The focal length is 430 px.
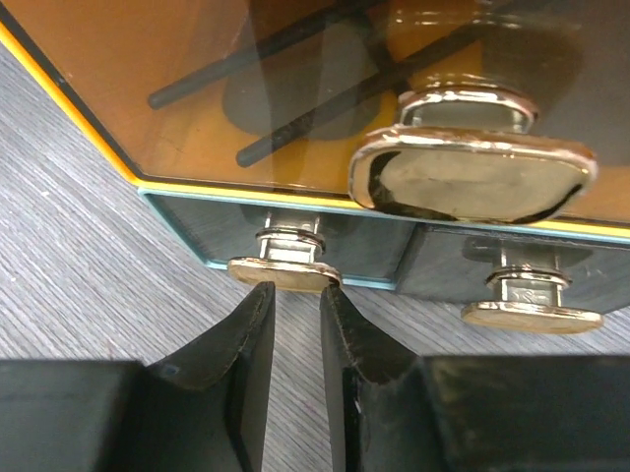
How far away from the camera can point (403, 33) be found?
0.065 meters

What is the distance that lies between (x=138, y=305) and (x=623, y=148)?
179 millimetres

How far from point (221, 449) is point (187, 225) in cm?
9.3

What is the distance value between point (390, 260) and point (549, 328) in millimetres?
52

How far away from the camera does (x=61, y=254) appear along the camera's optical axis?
0.198 m

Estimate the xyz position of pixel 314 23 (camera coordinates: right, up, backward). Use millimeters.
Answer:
(0, 33, -67)

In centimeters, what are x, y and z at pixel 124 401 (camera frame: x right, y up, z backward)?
(-1.6, -1.4, -3.4)

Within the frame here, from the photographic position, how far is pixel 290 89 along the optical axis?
0.081m

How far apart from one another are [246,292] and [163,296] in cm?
3.7

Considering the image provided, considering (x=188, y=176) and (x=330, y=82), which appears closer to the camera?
(x=330, y=82)

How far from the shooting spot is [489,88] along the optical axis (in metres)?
0.070

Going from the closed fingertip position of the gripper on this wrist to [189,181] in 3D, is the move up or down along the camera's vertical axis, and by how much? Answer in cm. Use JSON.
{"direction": "up", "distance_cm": 3.5}

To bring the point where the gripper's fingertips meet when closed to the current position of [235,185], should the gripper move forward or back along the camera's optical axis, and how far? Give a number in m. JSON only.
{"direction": "back", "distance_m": 0.032}

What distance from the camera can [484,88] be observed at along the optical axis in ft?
0.231

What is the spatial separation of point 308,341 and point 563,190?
12.5cm

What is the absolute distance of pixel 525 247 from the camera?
11.2cm

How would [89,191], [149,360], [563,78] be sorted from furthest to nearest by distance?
[89,191]
[149,360]
[563,78]

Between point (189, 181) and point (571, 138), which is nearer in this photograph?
point (571, 138)

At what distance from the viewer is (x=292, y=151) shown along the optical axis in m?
0.099

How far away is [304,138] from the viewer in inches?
3.68

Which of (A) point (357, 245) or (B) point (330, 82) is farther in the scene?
(A) point (357, 245)

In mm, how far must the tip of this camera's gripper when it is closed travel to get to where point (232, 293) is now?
48

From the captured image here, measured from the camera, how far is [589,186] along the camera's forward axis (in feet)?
0.229

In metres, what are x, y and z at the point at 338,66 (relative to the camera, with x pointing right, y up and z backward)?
(0.004, 0.029, -0.074)

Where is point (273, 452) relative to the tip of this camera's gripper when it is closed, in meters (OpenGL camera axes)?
(-0.009, -0.063, -0.012)

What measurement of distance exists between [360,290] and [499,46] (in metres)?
0.132

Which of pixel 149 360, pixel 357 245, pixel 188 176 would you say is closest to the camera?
pixel 188 176
